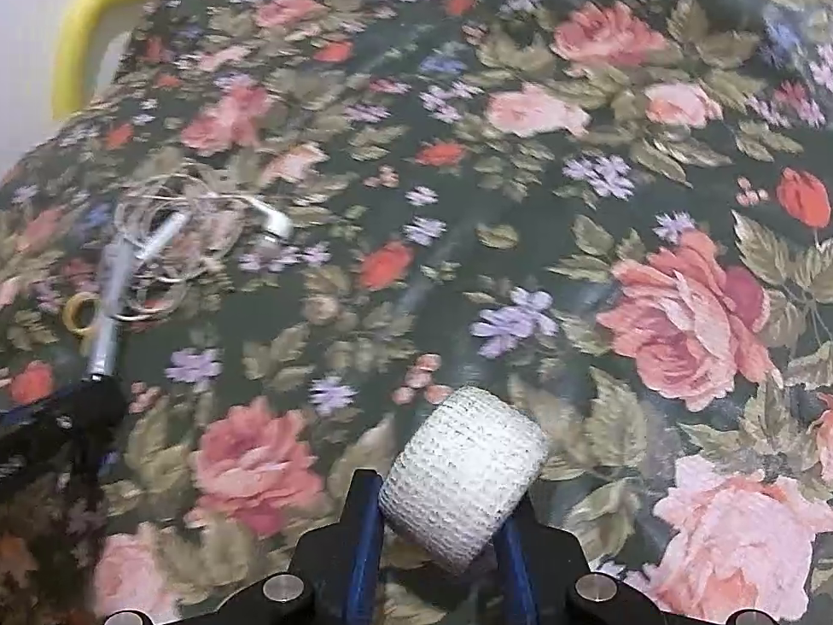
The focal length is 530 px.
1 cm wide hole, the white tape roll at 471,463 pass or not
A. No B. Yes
A
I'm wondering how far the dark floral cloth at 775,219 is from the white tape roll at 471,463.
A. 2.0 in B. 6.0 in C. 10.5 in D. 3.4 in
B
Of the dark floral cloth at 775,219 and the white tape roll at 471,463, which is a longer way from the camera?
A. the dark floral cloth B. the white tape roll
A
